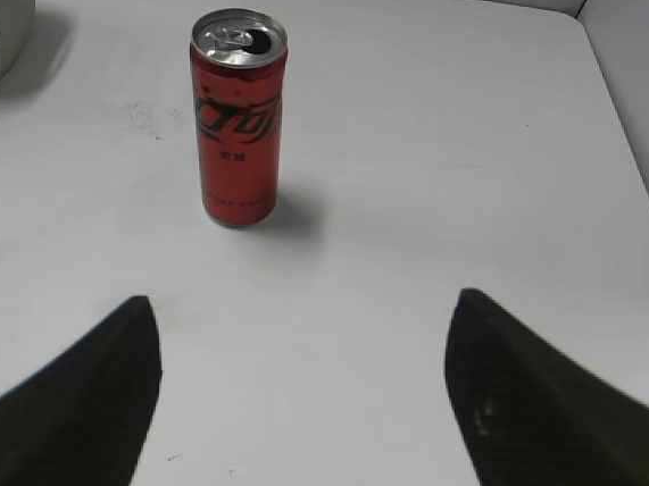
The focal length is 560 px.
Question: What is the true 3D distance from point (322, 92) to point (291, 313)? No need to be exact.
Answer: 0.23 metres

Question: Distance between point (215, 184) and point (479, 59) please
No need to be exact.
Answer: 0.33 metres

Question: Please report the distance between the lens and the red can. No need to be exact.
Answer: 0.31 metres

